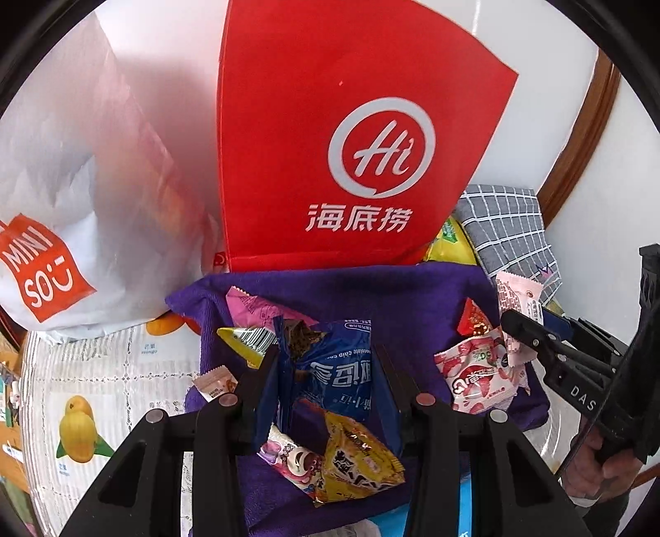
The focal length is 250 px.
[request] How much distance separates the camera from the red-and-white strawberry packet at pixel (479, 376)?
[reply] 19.4 cm.
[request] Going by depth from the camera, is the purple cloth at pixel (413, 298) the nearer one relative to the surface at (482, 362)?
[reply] No.
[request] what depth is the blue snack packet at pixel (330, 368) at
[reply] 10.0 cm.
